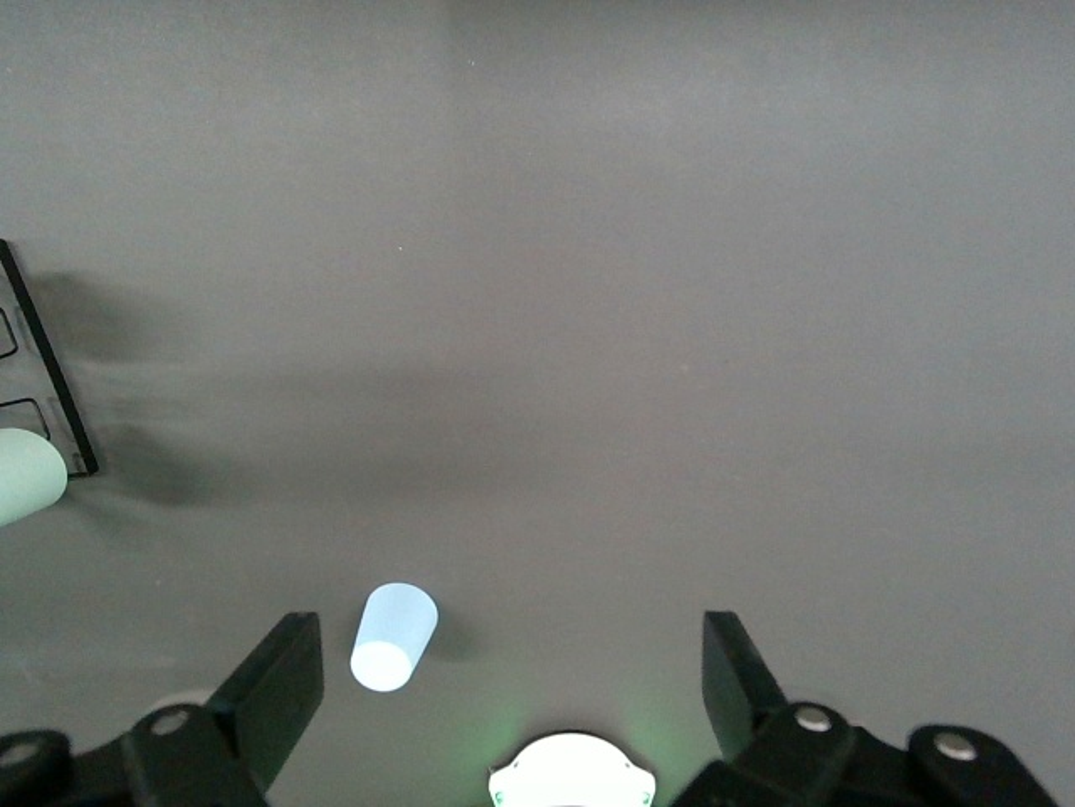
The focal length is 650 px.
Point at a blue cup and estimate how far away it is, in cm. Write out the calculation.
Pixel: (397, 636)
Opposite edges: (375, 691), (410, 586)
Size in pixels = sqrt((410 - 375)^2 + (691 - 586)^2) = 111 px
Real size: about 10.5 cm
Depth = focal length * real size / size in pixels = 650 * 10.5 / 111 = 61.5 cm
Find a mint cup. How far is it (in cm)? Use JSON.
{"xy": [26, 478], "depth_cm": 51.8}
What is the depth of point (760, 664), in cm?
12.5
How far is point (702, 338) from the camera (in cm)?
57.7
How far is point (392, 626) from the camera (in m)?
0.618
